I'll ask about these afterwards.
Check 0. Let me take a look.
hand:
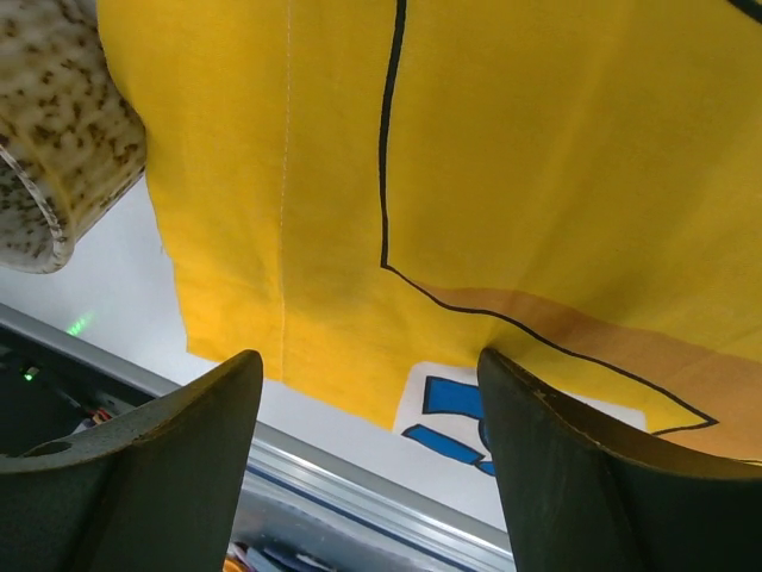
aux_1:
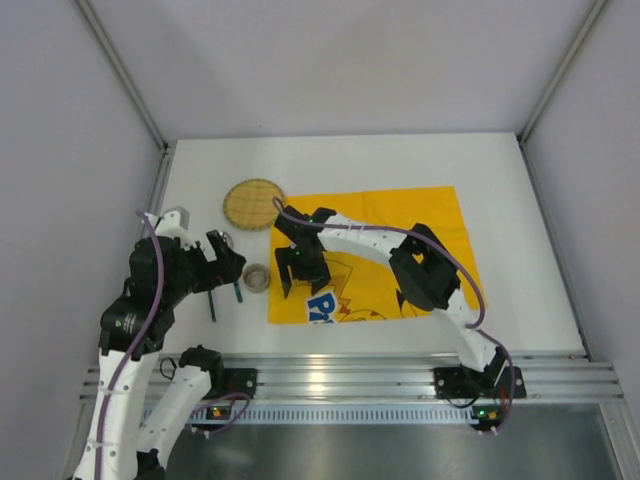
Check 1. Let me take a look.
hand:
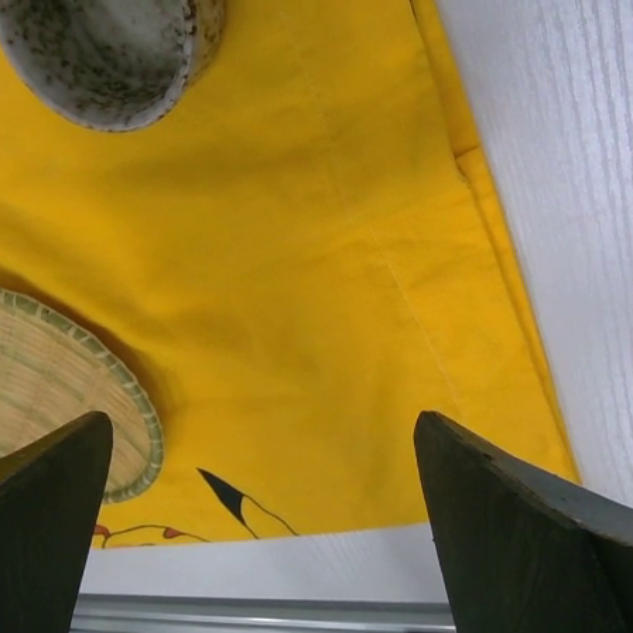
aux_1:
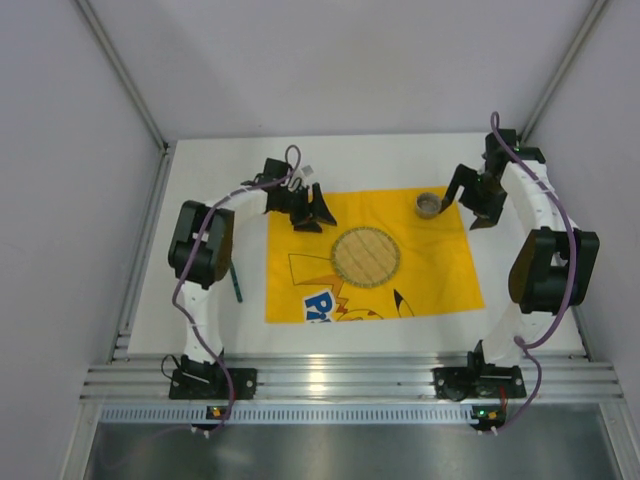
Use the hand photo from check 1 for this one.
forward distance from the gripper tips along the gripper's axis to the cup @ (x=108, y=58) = 0.14 meters.
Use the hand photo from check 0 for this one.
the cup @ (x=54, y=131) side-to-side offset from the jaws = 0.06 meters to the left.
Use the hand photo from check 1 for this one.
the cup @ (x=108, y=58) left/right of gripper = Left.
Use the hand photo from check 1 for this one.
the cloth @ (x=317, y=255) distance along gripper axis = 0.11 meters.
